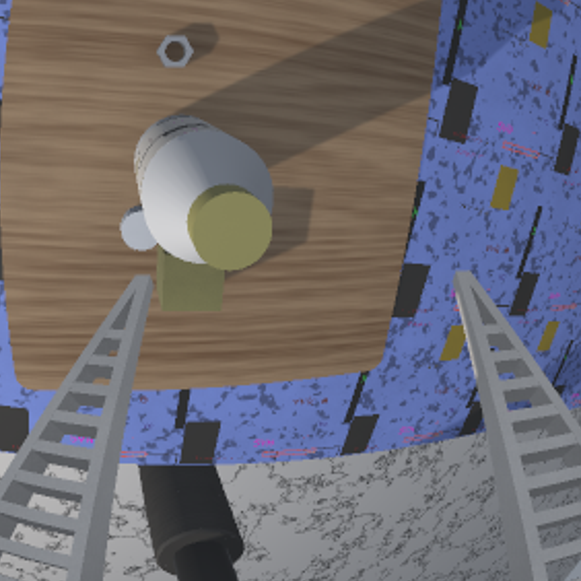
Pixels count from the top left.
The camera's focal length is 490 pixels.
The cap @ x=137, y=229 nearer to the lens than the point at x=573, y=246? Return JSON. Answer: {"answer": true}
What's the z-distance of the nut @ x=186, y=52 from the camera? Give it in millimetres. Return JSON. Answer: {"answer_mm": 260}
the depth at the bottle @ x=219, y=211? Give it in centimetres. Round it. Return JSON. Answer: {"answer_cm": 17}
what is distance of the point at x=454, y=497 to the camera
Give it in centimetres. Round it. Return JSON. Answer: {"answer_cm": 218}
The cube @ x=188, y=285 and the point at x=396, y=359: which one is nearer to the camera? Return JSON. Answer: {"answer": "cube @ x=188, y=285"}
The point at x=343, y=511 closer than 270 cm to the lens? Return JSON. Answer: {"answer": true}
